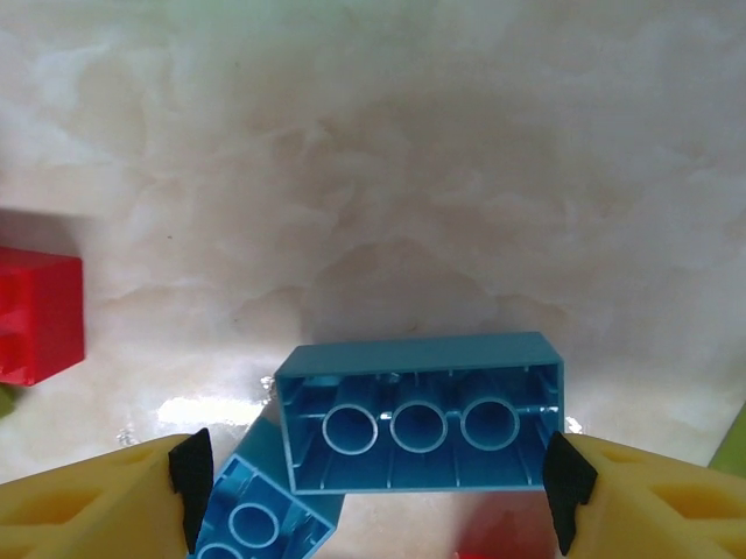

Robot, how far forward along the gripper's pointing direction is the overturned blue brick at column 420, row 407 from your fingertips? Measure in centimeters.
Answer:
1.4 centimeters
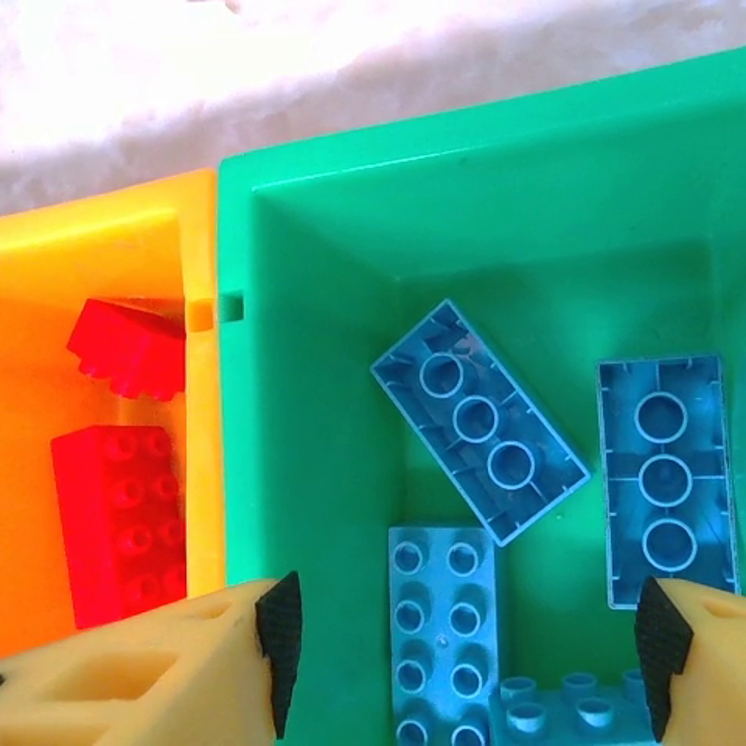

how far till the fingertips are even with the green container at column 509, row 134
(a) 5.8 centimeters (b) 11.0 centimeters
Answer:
a
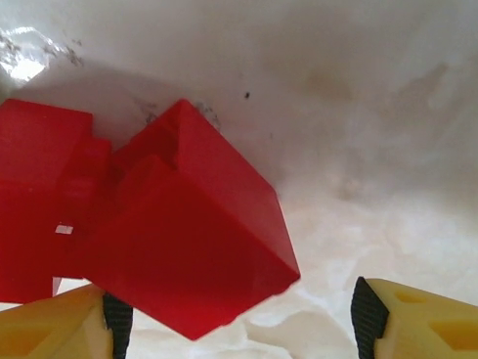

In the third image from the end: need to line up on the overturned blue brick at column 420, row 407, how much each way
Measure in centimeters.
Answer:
right: 1.0 centimeters, then up: 0.1 centimeters
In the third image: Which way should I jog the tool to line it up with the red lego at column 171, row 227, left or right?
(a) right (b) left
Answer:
b
